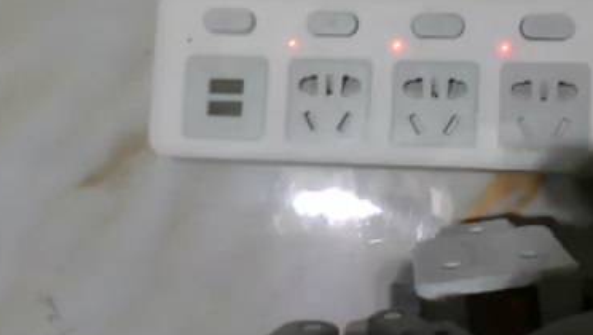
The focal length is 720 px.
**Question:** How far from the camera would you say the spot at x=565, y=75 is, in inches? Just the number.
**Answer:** 10.4

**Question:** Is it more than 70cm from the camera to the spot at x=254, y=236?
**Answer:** no

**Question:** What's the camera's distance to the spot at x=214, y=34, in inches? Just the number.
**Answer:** 11.5

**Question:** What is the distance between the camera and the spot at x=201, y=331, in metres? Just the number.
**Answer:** 0.324

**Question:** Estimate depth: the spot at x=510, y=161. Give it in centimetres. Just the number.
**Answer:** 27.0

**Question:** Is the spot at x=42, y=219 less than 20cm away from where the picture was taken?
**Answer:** no

